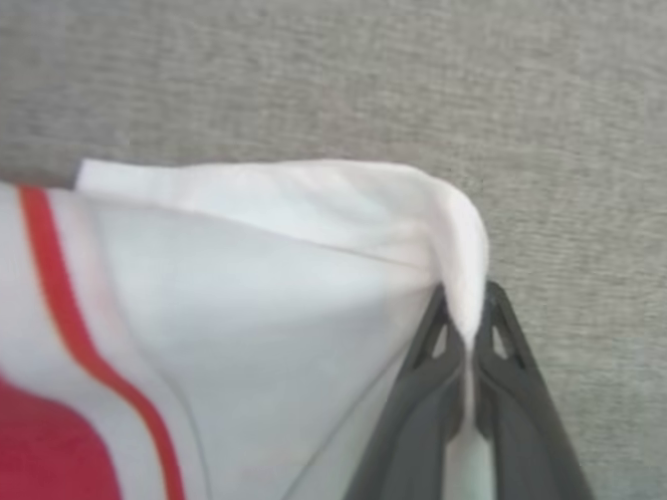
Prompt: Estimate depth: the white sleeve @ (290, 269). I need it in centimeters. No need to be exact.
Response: I'd estimate 10 centimeters.

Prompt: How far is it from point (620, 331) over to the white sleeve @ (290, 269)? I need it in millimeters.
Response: 75 millimeters

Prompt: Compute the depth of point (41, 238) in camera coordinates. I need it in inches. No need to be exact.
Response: Roughly 4 inches.

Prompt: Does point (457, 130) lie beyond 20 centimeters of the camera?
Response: no

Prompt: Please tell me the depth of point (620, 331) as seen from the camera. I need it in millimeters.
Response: The camera is 103 millimeters from point (620, 331).

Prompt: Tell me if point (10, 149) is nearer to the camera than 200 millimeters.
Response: yes

